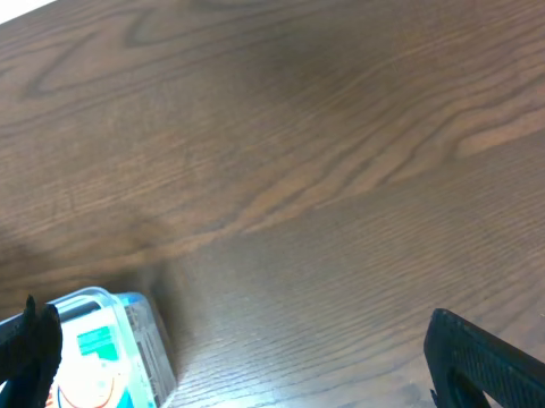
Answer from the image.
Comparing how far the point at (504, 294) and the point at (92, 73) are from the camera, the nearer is the point at (504, 294).
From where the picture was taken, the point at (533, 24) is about 38.3 cm away.
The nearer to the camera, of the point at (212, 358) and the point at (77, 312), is the point at (77, 312).
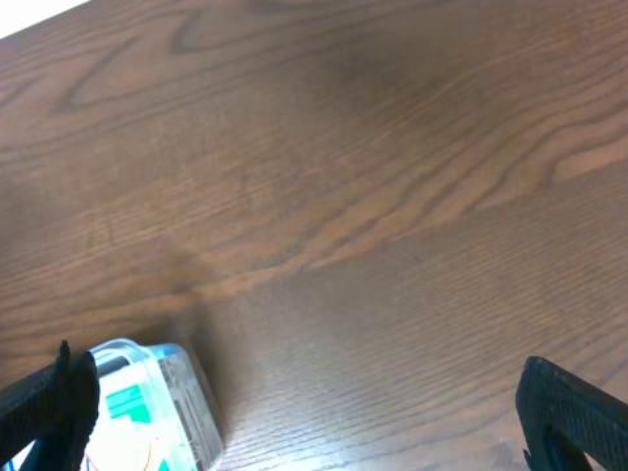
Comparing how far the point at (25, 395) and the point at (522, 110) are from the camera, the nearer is the point at (25, 395).
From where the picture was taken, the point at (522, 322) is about 34.4 cm away.
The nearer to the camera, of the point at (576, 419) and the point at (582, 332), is the point at (576, 419).
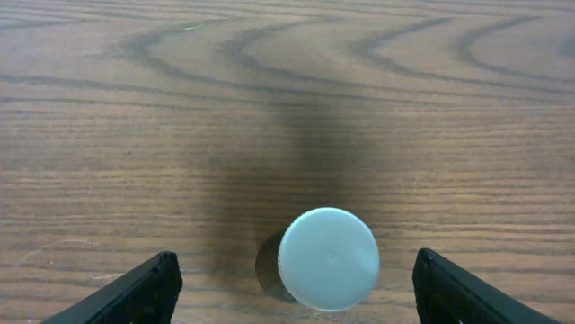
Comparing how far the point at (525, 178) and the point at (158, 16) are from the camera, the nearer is the point at (525, 178).
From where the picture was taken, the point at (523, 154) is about 22.5 cm away.
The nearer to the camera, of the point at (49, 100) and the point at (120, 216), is the point at (120, 216).
